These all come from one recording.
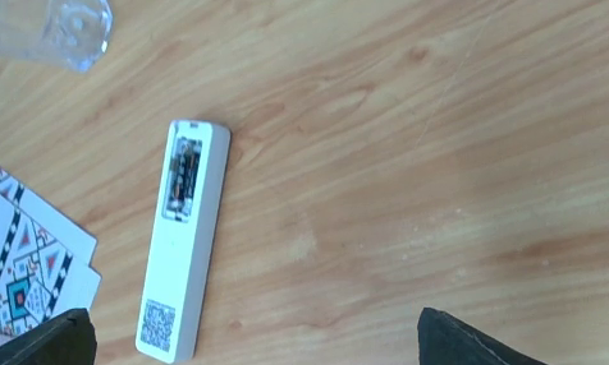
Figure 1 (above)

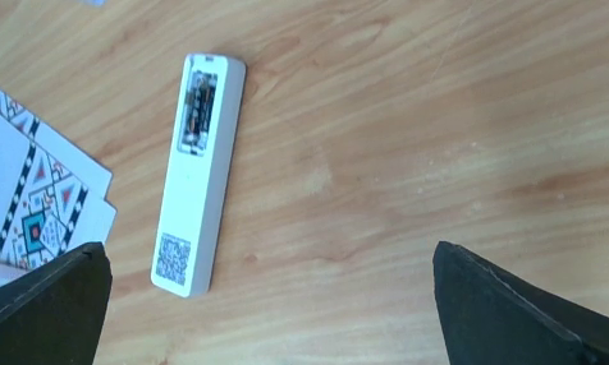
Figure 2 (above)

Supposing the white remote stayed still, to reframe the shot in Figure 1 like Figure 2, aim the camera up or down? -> down
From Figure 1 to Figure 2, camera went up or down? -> down
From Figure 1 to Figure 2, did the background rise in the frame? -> yes
